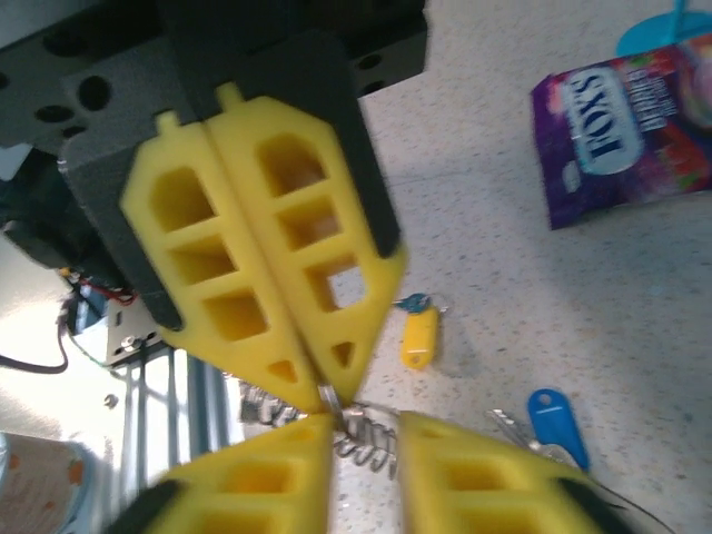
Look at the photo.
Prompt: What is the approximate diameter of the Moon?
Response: About 3,475 kilometres

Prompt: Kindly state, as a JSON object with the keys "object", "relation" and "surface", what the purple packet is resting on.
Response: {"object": "purple packet", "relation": "on", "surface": "pale speckled surface"}

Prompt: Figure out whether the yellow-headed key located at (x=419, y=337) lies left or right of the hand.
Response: Hmm, right.

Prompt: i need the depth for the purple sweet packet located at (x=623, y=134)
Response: 278 mm, roughly.

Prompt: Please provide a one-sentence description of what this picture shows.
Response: Yellow-fingered robotic grippers are seen above a pale speckled surface on which several small items are lying.

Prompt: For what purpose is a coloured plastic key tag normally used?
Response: Identifying or labelling keys

